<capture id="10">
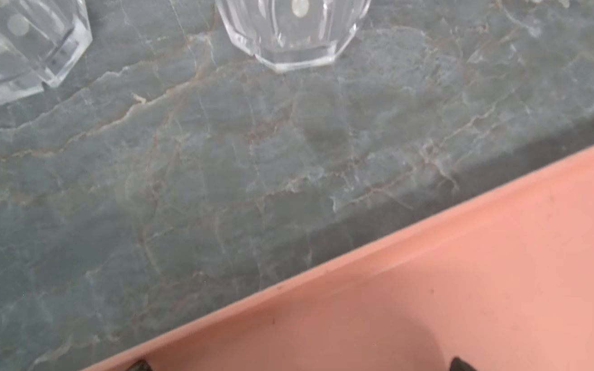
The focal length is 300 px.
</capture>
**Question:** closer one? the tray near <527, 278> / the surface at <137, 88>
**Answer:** The tray near <527, 278>.

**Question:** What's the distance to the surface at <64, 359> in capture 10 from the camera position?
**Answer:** 0.101 m.

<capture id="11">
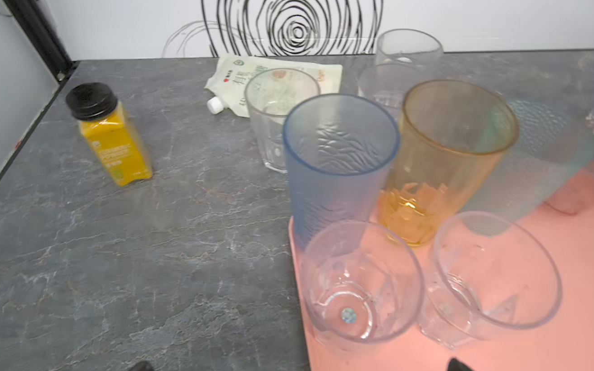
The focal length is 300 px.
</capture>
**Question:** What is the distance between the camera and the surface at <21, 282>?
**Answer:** 0.300 m.

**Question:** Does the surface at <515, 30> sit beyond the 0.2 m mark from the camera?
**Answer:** Yes.

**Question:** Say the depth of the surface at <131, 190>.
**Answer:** 0.370 m.

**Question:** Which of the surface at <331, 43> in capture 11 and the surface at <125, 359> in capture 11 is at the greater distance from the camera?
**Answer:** The surface at <331, 43> in capture 11.

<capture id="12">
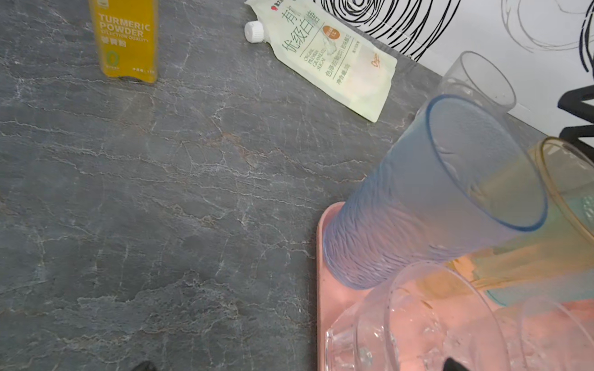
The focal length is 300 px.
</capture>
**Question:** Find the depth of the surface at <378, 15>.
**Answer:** 0.510 m.

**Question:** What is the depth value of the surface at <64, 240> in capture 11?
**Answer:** 0.329 m.

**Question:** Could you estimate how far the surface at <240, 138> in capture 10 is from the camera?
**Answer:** 0.128 m.

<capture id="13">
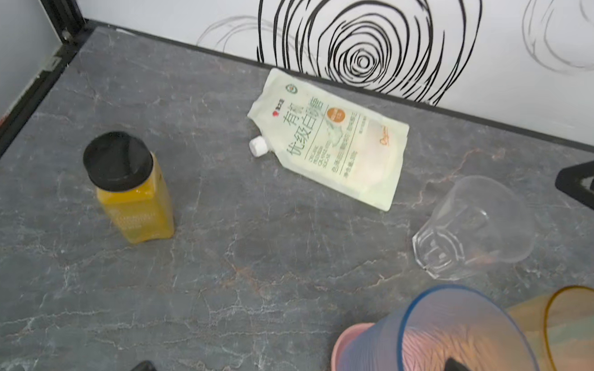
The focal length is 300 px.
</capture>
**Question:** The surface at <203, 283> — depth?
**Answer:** 0.288 m.

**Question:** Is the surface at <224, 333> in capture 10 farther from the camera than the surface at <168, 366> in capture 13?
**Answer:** No.

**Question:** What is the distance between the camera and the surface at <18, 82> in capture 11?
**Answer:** 0.501 m.

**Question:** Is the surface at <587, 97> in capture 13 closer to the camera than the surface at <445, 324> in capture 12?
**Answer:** No.

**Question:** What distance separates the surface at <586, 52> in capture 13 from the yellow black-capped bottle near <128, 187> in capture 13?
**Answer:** 0.595 m.

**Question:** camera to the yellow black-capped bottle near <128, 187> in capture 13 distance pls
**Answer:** 0.223 m.

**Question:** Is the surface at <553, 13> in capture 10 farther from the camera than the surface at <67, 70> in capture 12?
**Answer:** No.

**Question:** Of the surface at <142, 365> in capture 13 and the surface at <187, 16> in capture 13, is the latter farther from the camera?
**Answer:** Yes.

